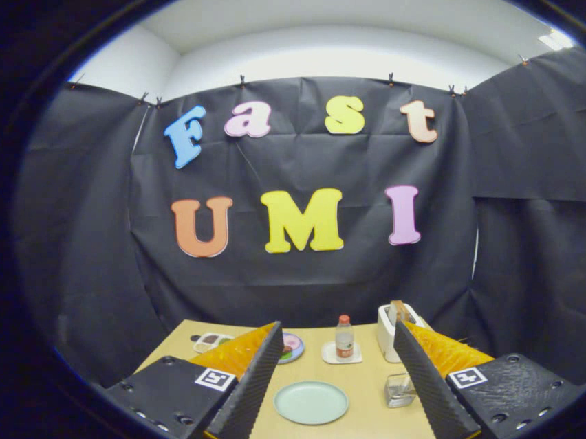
The surface at [172, 120] closer than 65 cm to the lens?
no

Depth reading at the surface at [394, 113] in cm?
93.4 cm

How much distance separates the camera from the surface at [203, 158] in cm?
98.5 cm

Please compute the straight-line distance between the surface at [203, 158] and the surface at [476, 228]. Report lengths in cm.
144.5 cm

how far apart the surface at [394, 113] and the surface at [467, 242]
Report lengths in cm.
86.7 cm

Guess how far the surface at [467, 242] is from the lens. Report lengths in cm.
86.0 cm

